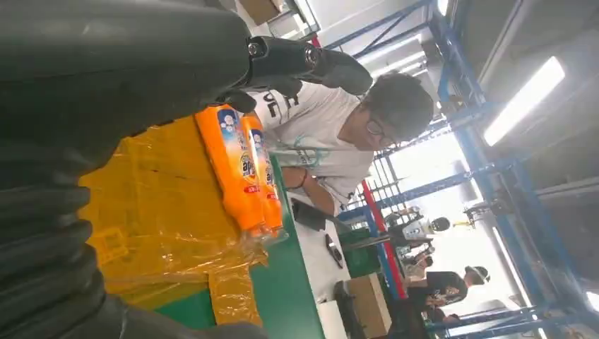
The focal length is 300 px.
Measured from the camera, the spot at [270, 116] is 92.1 cm away.
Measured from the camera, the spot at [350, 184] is 117.2 cm away.
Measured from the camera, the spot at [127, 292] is 34.0 cm away.
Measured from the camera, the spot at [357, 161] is 112.6 cm away.
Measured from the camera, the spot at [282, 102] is 91.5 cm away.
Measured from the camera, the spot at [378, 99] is 91.9 cm away.
